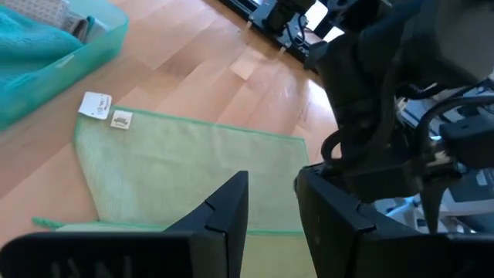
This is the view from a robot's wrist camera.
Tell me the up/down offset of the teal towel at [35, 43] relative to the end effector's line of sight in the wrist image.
2.6 inches up
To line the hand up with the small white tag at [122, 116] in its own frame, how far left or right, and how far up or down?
8.0 inches left, 1.5 inches down
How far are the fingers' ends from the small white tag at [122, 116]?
13.4 inches
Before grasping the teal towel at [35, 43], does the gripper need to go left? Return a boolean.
true
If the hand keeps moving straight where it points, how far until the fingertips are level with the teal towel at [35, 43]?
9.6 inches
